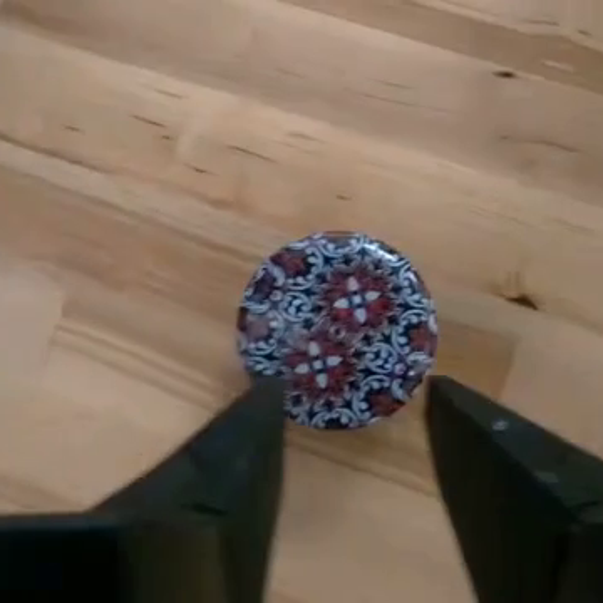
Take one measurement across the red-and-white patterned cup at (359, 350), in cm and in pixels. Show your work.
Real size: about 6.0 cm
Edge pixels: (273, 255), (406, 403)
Apparent size = sqrt((406 - 273)^2 + (403 - 255)^2) = 199 px
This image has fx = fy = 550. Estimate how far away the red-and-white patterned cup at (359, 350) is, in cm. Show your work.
Distance = focal length * real size / apparent size = 550 * 6.0 / 199 = 16.6 cm
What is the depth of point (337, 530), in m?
0.198
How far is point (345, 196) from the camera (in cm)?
21.3
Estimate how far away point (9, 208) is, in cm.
22.1
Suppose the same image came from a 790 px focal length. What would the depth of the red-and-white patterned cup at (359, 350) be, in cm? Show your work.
Distance = focal length * real size / apparent size = 790 * 6.0 / 199 = 23.8 cm
